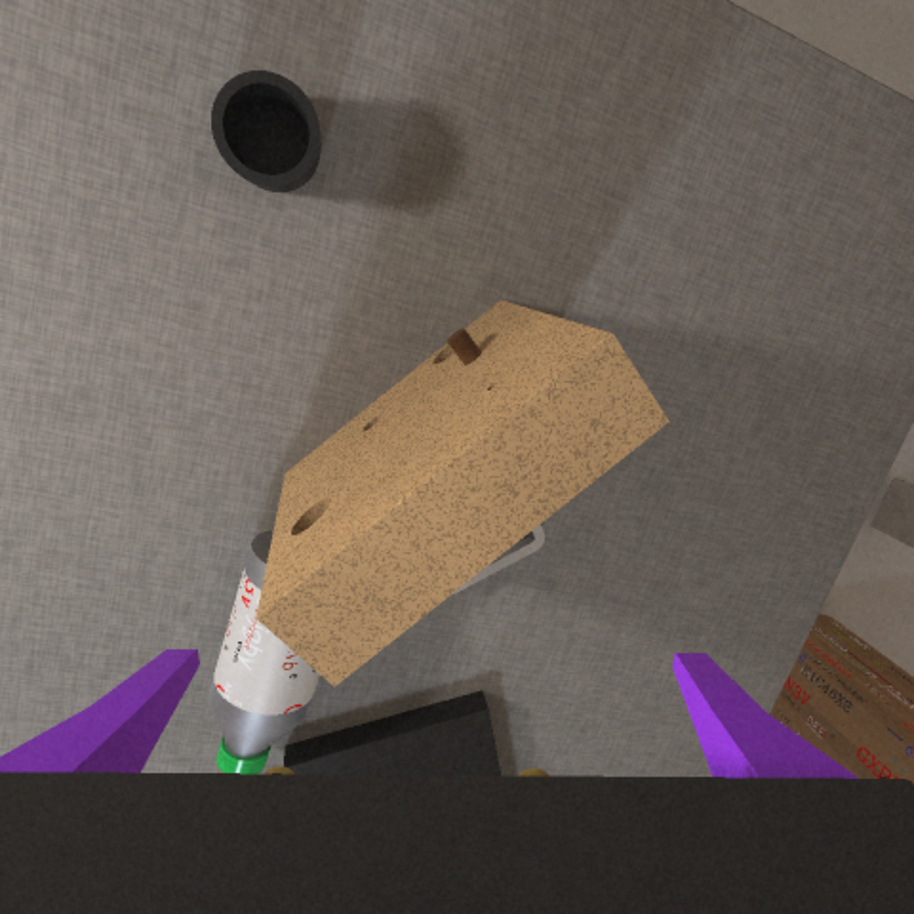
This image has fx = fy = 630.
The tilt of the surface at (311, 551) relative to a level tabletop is 90°.
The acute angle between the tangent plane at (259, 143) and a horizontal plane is 0°.
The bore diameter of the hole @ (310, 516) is 0.022m.
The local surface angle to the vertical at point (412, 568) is 90°.
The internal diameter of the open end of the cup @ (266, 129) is 0.037m.
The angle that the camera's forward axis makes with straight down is 21°.
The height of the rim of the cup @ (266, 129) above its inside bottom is 0.041m.
